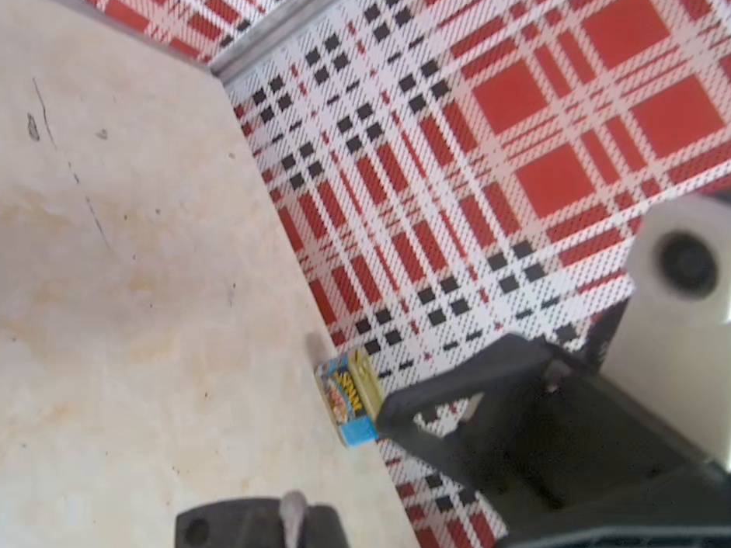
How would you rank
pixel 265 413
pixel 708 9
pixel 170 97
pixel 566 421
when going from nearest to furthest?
pixel 566 421 < pixel 265 413 < pixel 170 97 < pixel 708 9

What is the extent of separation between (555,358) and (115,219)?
346mm

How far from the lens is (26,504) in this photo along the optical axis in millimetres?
263

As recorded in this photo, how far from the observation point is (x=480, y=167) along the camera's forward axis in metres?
0.711

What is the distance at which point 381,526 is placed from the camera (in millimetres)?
622

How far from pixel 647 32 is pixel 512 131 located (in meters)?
0.173

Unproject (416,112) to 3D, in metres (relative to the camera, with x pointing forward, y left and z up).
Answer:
(0.725, -0.066, 0.208)

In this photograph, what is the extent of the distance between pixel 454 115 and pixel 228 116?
1.005 feet

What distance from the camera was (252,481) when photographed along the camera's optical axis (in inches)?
17.45

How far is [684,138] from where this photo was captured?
0.650 meters

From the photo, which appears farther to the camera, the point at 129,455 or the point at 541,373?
the point at 129,455

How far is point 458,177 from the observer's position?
718 mm

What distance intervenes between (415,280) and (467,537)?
1.084 feet

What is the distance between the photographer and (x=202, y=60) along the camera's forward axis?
0.736 metres

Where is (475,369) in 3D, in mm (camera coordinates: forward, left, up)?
(206, -39, -33)

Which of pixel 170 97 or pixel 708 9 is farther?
pixel 708 9

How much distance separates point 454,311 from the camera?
73.5cm

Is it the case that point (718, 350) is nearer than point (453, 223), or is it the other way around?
point (718, 350)

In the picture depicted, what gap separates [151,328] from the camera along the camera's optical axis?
401mm

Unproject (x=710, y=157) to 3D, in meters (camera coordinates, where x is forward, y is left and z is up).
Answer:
(0.645, -0.379, 0.125)

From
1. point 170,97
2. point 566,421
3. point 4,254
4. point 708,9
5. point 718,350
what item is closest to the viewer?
point 718,350

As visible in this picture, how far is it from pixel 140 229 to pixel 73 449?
0.196 metres

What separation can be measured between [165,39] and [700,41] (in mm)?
637
